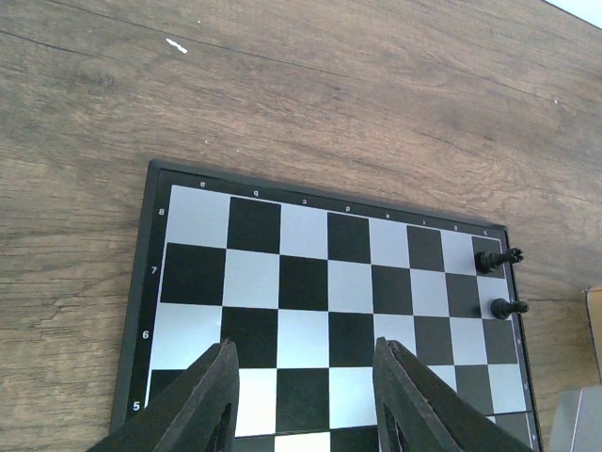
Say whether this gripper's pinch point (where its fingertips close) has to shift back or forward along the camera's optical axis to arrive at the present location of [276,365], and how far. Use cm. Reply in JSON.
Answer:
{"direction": "forward", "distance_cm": 10.4}

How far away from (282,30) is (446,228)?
20.1 centimetres

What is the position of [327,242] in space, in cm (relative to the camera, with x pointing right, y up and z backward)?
(1.5, -0.8, -23.3)

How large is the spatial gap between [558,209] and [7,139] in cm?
45.5

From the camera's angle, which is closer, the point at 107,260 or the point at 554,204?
the point at 107,260

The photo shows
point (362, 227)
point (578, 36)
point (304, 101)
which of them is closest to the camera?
point (362, 227)

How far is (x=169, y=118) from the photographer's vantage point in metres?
0.232

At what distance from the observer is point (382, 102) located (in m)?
0.314

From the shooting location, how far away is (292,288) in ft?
0.706

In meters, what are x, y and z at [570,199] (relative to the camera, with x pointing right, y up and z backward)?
(0.283, 0.032, -0.388)

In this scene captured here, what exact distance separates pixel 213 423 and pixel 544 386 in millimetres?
321

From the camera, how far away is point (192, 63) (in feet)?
0.819

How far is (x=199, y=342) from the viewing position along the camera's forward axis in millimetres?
187

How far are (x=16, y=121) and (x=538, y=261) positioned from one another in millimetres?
407

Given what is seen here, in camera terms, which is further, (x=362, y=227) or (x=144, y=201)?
(x=362, y=227)

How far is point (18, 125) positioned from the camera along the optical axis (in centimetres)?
19.6

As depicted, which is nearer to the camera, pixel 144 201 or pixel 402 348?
pixel 402 348

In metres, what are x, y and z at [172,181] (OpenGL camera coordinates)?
(-0.073, 0.027, -0.204)

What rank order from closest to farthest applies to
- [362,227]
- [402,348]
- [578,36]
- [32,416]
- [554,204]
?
[402,348] → [32,416] → [362,227] → [554,204] → [578,36]

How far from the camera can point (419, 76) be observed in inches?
13.56

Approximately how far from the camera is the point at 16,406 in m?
0.164

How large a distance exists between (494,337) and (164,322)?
0.748ft

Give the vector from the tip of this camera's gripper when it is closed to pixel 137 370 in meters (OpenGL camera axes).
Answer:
(-0.079, -0.032, -0.078)

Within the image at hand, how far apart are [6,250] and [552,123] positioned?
0.508 metres

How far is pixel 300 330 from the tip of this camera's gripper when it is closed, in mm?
117

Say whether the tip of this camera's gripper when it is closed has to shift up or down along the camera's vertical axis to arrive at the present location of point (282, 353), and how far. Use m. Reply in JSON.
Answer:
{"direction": "down", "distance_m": 0.034}

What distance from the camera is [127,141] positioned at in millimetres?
217
